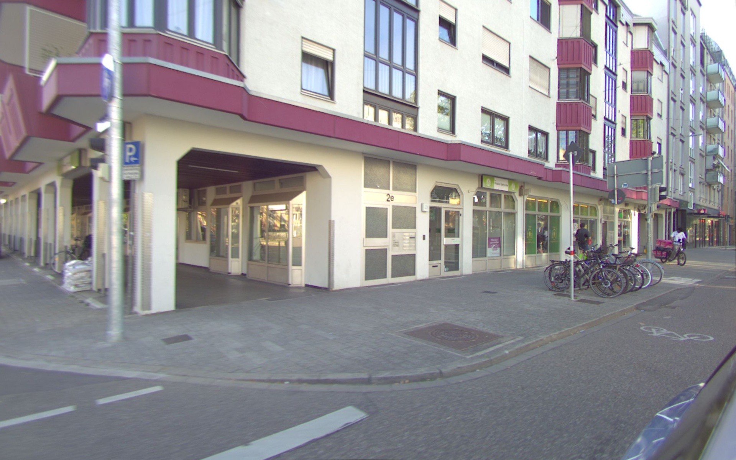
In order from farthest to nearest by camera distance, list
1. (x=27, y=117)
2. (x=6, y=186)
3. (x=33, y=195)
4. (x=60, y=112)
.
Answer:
(x=6, y=186) > (x=33, y=195) > (x=27, y=117) > (x=60, y=112)

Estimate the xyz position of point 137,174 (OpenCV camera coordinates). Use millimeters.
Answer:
(-3953, -866, 6680)

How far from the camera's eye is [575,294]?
8991 millimetres

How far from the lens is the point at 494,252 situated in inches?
568

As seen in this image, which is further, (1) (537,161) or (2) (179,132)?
(1) (537,161)

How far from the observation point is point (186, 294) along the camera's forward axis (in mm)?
8247

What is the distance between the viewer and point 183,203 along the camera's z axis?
14.3 meters

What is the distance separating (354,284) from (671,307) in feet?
22.7

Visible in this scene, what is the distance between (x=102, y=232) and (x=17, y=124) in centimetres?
314

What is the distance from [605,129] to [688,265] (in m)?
9.01

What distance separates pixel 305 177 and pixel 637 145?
23791mm

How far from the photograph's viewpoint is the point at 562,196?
57.5 feet

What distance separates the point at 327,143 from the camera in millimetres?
9029

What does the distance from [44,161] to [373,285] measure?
443 inches

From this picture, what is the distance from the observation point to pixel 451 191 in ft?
50.9

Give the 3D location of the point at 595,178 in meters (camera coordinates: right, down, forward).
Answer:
(10.28, -1.98, 16.82)

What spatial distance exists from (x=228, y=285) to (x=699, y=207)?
48.3m

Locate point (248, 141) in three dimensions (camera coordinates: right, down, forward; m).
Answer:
(-2.38, -1.67, 7.87)

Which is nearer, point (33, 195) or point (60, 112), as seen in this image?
point (60, 112)

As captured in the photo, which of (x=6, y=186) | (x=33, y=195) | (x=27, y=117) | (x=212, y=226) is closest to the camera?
(x=27, y=117)

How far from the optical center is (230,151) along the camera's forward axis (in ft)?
25.3

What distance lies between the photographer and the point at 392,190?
34.6 feet

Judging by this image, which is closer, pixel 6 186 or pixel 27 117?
pixel 27 117
